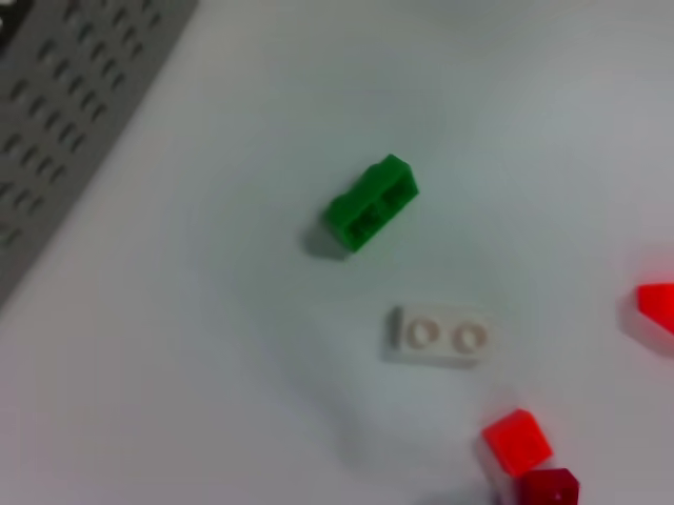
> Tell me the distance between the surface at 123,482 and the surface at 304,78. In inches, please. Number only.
5.7
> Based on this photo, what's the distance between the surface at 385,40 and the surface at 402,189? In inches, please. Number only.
2.2
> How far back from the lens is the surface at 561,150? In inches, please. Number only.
9.0
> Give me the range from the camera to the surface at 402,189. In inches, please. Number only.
8.5
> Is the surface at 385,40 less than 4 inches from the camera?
No
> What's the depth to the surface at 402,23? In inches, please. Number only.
9.0
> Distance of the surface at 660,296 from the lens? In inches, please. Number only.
8.6
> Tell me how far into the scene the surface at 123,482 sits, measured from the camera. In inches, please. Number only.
8.0
